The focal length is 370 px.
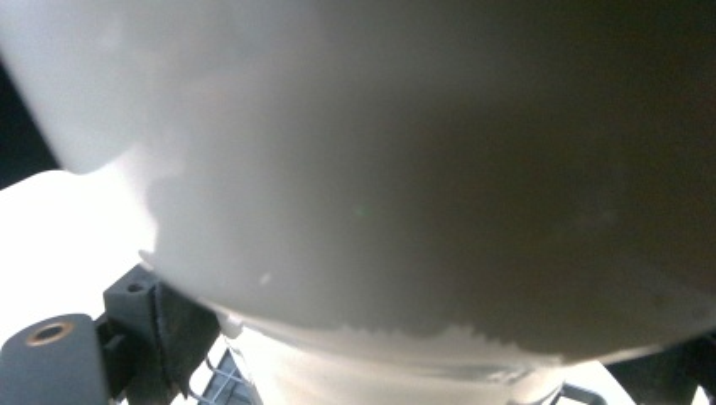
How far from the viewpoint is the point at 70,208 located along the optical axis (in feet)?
1.561

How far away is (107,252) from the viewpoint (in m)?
0.411

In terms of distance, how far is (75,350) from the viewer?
0.059 meters

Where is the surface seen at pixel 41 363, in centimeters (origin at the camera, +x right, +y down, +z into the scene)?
(-4.9, 2.5, 5.7)

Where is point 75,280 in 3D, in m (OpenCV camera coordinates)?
(-0.292, 0.082, 0.377)

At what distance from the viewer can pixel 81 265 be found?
1.291 feet

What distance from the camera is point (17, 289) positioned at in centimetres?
36.8

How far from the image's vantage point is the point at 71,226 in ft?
1.462

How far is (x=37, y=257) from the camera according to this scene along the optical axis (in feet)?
1.325

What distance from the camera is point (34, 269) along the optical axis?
0.390m

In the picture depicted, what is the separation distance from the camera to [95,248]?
416 millimetres
